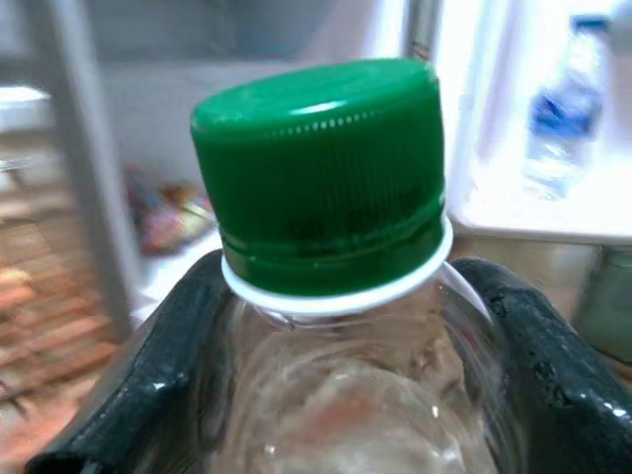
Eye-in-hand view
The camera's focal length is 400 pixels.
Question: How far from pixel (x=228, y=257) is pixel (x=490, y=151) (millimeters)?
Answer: Measured in 3D, the distance from pixel (x=490, y=151) to pixel (x=228, y=257) is 445 mm.

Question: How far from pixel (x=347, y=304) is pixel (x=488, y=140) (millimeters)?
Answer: Measured in 3D, the distance from pixel (x=488, y=140) to pixel (x=347, y=304) is 442 mm.

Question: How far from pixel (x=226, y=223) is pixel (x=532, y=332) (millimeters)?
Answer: Measured in 3D, the distance from pixel (x=532, y=332) to pixel (x=226, y=223) is 52 mm.

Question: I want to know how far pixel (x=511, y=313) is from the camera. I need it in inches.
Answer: Seen from the camera, pixel (x=511, y=313) lies at a depth of 2.7 in.

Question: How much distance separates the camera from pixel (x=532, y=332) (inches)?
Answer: Pixel (x=532, y=332) appears at a camera distance of 2.5 in.

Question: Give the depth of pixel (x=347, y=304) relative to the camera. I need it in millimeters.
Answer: The distance from the camera to pixel (x=347, y=304) is 59 mm.

